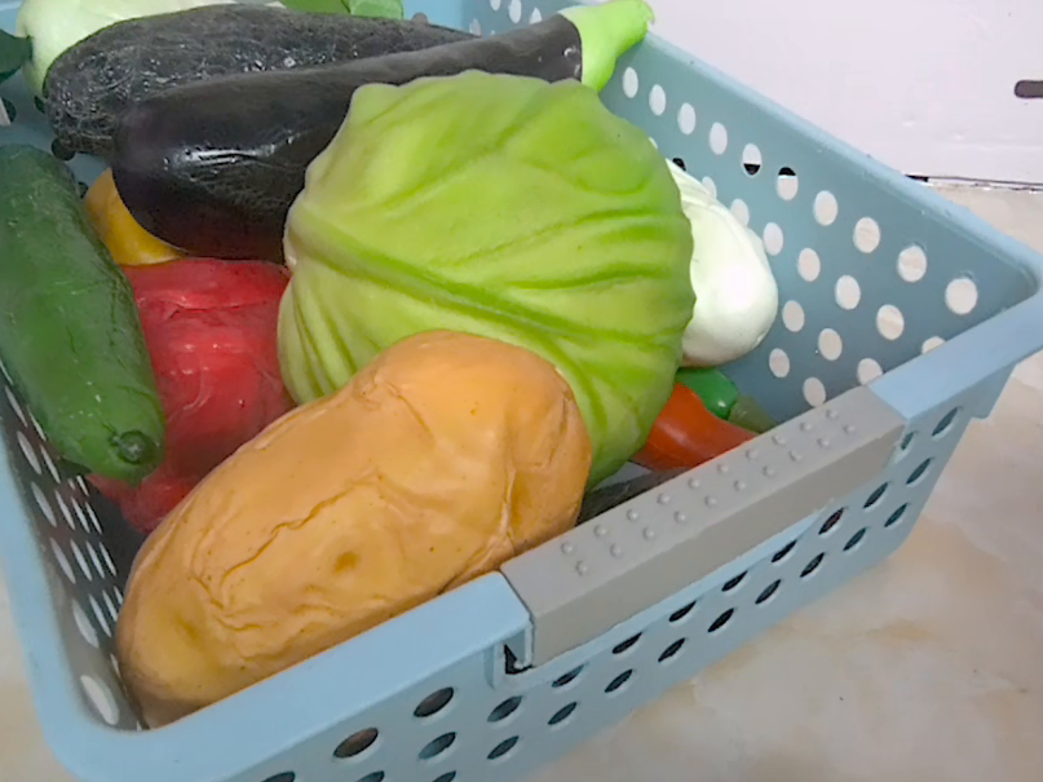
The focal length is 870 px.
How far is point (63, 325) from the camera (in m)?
0.161
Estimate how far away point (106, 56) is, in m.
0.241
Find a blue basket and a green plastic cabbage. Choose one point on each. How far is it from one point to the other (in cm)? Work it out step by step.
Blue basket: pixel (571, 623), depth ≈ 13.6 cm
Green plastic cabbage: pixel (486, 213), depth ≈ 17.6 cm
Gap in the image plane ≈ 7.4 cm
Depth gap = 17.6 - 13.6 = 4.0 cm
Straight-line distance = sqrt(gap in the image plane^2 + depth gap^2) = sqrt(7.4^2 + 4.0^2) = 8.4 cm
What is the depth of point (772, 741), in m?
0.208
